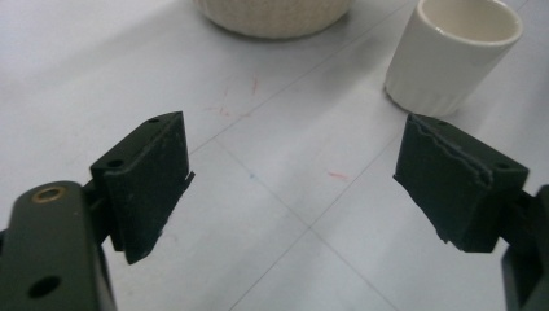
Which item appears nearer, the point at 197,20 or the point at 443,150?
the point at 443,150

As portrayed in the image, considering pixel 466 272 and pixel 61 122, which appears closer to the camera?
pixel 466 272

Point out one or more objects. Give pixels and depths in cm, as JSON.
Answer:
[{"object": "cup", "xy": [456, 55], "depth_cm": 16.8}]

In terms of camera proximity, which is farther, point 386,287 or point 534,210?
point 386,287

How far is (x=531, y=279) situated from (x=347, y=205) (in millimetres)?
116

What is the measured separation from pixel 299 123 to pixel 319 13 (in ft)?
0.325

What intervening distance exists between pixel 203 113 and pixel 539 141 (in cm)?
25.2

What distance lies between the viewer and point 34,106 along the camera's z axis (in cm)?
21.0

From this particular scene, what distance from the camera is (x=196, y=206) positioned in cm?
17.2

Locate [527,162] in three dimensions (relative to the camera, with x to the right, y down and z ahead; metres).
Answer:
(0.181, 0.005, 0.197)

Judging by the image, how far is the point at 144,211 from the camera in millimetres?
75

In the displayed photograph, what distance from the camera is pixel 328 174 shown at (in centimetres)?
18.9

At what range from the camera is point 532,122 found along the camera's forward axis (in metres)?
0.218

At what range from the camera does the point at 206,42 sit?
0.262 metres

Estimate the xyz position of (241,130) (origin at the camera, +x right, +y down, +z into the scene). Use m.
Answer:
(-0.023, -0.018, 0.206)

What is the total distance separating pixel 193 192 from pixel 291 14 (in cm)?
15.9

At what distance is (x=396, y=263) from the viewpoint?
0.158 meters

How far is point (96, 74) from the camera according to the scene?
23.3 cm
